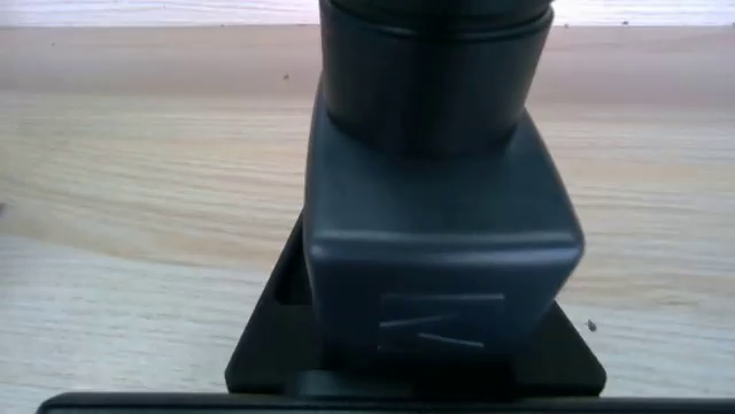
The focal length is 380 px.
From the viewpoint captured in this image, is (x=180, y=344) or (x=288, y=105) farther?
(x=288, y=105)

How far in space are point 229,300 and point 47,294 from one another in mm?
88

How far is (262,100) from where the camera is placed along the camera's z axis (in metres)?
0.303

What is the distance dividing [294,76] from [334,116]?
0.287 metres

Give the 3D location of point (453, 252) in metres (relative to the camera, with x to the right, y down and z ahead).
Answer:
(0.012, 0.006, 0.052)

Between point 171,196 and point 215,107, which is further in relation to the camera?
point 215,107

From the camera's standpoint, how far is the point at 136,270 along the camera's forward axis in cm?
18.7

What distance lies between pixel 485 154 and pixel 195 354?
0.147m

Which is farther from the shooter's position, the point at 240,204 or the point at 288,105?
the point at 288,105

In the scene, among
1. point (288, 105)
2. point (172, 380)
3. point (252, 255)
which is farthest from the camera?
point (288, 105)

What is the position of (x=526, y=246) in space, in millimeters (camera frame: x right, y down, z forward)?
(22, 6, 52)

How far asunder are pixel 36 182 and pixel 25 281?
8.5 centimetres

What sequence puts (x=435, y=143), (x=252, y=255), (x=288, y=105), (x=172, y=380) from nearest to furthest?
(x=435, y=143), (x=172, y=380), (x=252, y=255), (x=288, y=105)

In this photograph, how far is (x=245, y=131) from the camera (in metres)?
0.272

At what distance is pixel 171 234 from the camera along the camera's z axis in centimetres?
20.4

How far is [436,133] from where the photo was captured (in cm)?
5.8

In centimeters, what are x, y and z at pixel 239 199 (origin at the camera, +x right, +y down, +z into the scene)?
(-7.3, -0.4, 22.1)

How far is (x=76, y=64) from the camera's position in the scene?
36.7 centimetres

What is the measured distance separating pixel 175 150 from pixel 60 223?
0.260 ft

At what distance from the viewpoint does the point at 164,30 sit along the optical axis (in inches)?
16.40

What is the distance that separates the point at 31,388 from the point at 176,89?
0.248 m

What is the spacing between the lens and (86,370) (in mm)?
152

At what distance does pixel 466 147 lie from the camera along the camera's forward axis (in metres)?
0.061
